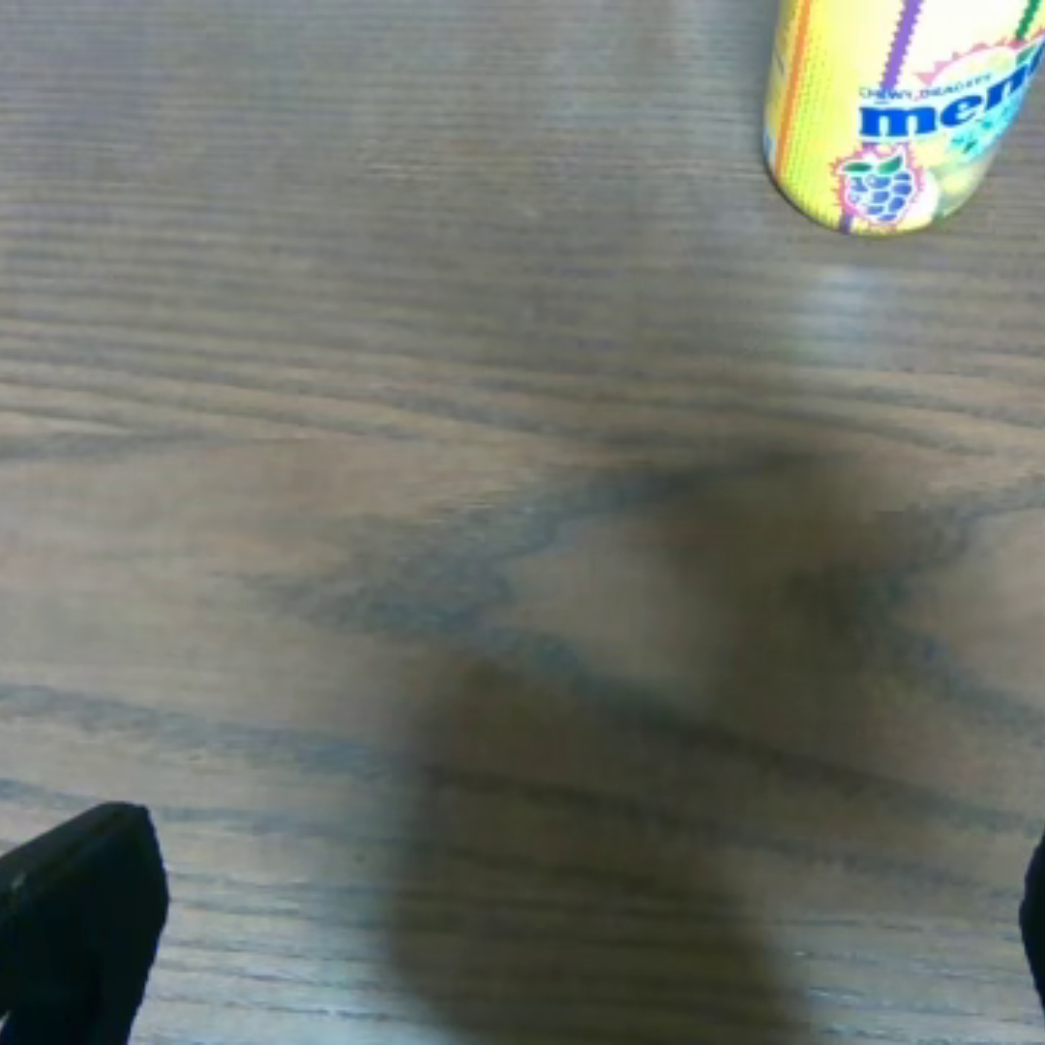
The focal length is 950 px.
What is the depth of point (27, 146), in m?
0.259
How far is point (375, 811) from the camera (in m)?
0.193
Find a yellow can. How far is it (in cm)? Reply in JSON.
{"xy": [904, 74], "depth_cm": 18.6}
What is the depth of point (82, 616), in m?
0.210
